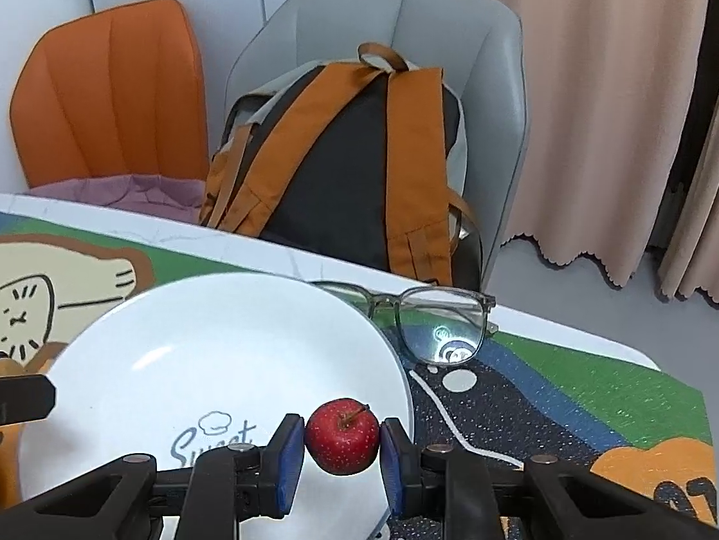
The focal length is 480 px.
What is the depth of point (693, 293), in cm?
134.2
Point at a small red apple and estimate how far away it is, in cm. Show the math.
Pixel: (343, 430)
Edges: (341, 398), (341, 475)
Size in pixels = 475 - 398 = 77 px
Real size: about 2.3 cm
Depth = focal length * real size / size in pixels = 480 * 2.3 / 77 = 14.3 cm
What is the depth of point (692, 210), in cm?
111.5
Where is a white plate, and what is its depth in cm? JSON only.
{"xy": [199, 363], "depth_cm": 28.2}
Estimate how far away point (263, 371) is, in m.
0.28
